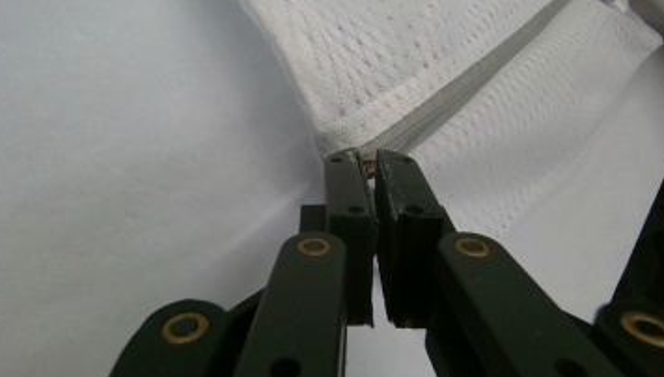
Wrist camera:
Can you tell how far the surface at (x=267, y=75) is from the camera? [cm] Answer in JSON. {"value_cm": 13.3}
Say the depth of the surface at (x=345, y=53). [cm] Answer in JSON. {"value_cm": 14.1}
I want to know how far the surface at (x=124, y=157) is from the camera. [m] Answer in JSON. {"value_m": 0.108}
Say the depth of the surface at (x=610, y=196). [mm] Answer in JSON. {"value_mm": 249}
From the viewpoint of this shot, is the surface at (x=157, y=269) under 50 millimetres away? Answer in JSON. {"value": false}
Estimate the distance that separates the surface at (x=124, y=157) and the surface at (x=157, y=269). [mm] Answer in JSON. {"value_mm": 32}
